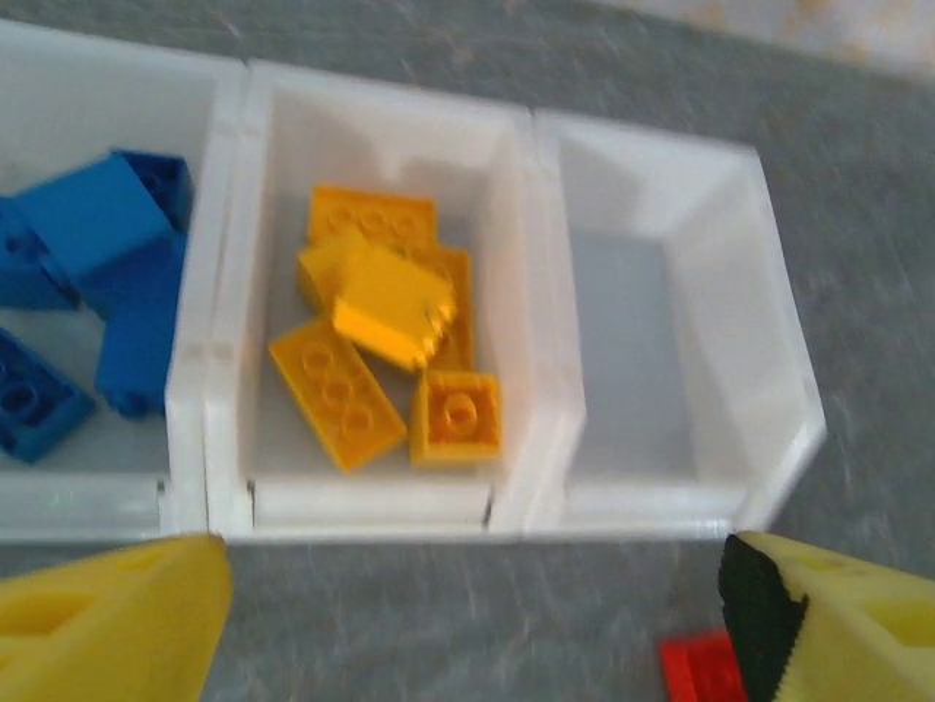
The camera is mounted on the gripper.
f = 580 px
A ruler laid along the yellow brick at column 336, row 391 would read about 6.5 cm.
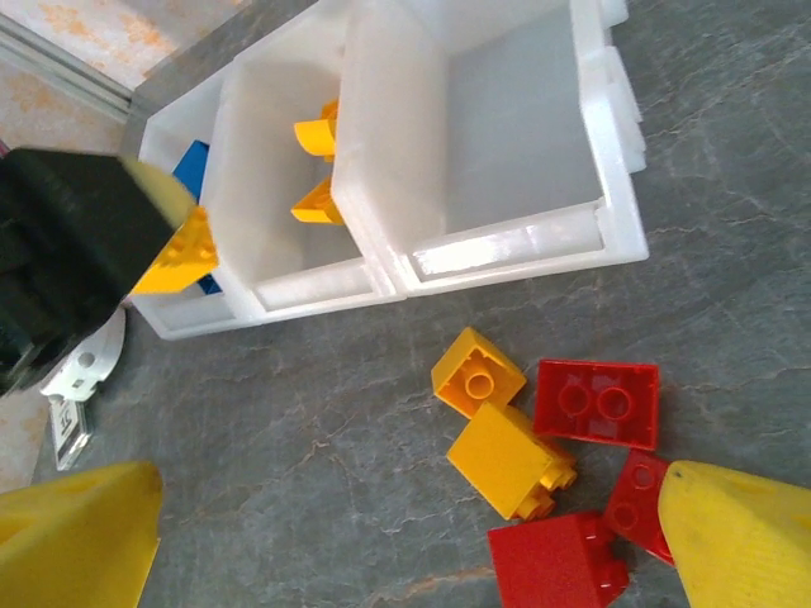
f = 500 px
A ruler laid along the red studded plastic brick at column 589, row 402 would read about 4.7 cm.
